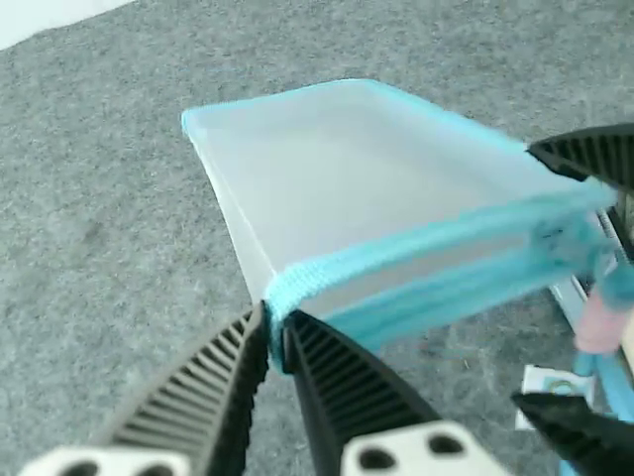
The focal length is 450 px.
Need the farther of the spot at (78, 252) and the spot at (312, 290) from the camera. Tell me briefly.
Looks like the spot at (78, 252).
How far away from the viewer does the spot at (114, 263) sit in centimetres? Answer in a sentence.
It's roughly 27.6 cm from the lens.
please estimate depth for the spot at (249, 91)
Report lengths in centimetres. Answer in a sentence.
Its depth is about 32.4 cm.
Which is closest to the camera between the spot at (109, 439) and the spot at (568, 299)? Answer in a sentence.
The spot at (109, 439) is nearer the lens.
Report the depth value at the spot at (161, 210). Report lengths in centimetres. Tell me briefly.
Looks like 28.8 cm.
